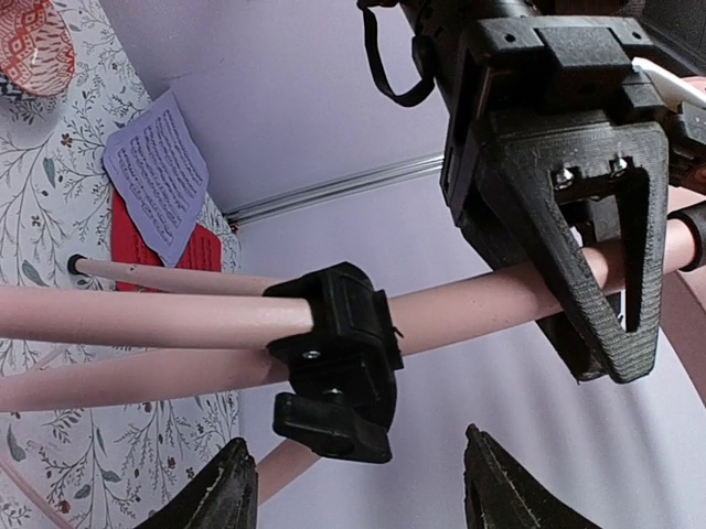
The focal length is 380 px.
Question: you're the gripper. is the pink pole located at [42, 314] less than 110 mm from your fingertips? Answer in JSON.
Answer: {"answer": true}

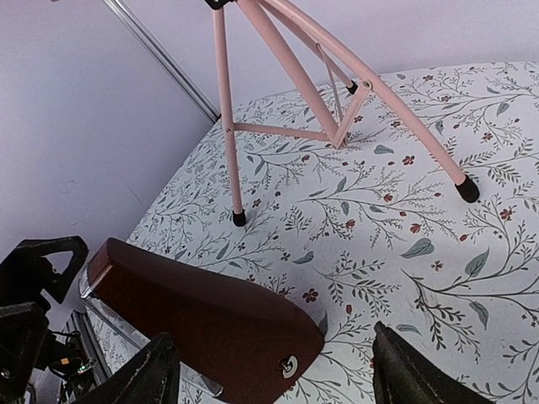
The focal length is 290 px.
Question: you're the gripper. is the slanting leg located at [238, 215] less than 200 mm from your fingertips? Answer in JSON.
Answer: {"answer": false}

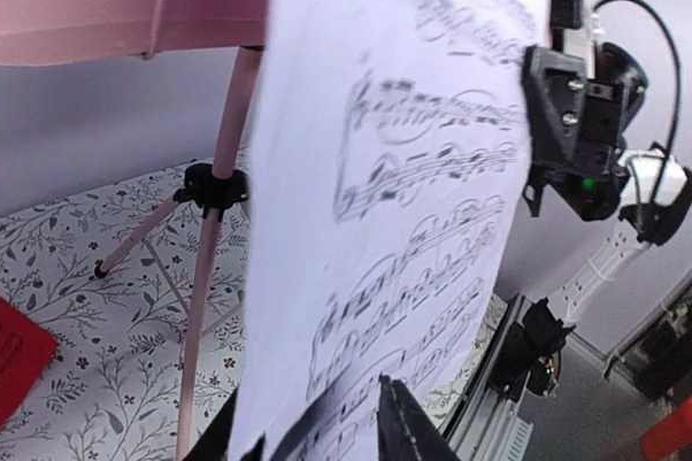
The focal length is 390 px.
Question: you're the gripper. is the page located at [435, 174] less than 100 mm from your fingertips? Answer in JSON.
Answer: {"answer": true}

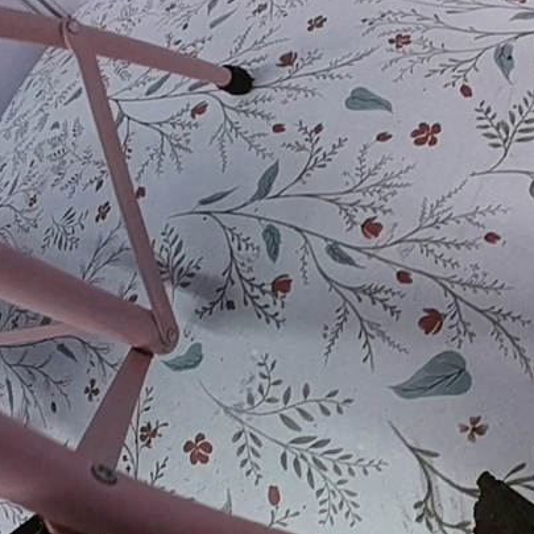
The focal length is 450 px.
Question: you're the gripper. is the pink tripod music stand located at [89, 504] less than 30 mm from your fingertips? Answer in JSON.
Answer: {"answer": false}

